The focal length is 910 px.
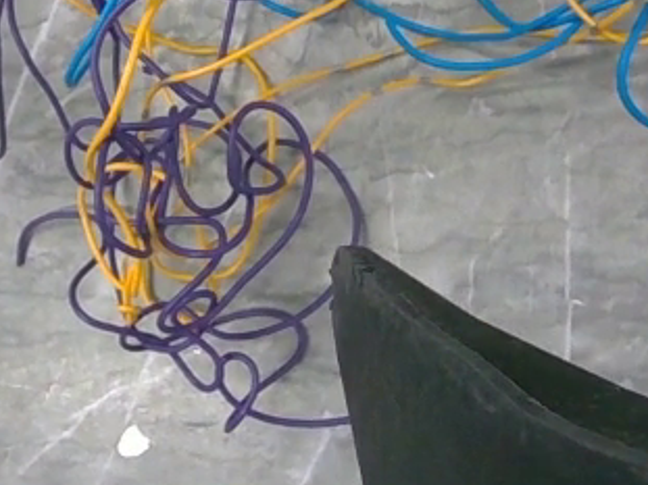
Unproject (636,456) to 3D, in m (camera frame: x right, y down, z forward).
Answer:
(0.021, 0.015, 0.070)

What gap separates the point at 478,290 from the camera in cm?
24.9

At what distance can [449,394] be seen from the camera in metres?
0.100

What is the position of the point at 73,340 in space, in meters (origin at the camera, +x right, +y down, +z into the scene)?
(-0.076, 0.030, 0.270)

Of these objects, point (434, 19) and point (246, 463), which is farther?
point (246, 463)

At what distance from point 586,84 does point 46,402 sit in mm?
177

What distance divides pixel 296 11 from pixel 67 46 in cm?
7.0

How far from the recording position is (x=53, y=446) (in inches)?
10.86

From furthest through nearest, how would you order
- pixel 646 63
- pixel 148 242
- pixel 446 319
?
pixel 148 242
pixel 646 63
pixel 446 319

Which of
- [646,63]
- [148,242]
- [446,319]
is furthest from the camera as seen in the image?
[148,242]

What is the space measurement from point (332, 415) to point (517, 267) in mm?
64

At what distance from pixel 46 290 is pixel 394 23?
0.423ft

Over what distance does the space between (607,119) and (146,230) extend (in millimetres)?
123

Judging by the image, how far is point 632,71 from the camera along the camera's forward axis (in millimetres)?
237

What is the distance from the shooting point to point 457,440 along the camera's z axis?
0.099 metres

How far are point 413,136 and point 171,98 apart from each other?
6.8 centimetres

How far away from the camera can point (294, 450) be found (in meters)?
0.263

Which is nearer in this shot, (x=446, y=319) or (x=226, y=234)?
(x=446, y=319)

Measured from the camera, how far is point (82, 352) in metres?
0.270

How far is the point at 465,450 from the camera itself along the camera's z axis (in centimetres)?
9.6

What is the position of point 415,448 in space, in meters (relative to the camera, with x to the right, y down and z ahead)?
(0.010, 0.024, 0.112)

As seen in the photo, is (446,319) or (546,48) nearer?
(446,319)

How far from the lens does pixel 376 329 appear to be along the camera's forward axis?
0.415 ft
